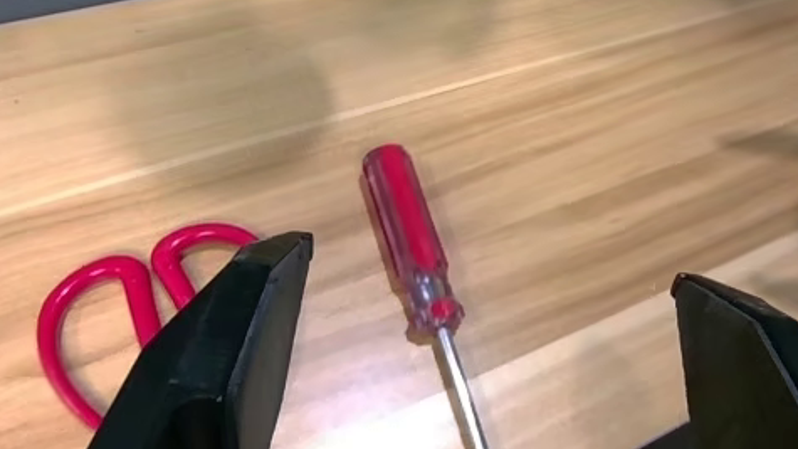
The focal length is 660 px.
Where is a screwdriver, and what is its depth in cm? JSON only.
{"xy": [414, 244], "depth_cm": 27.2}
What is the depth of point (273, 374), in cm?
9.9
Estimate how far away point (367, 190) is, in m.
0.295
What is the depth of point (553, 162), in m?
0.319
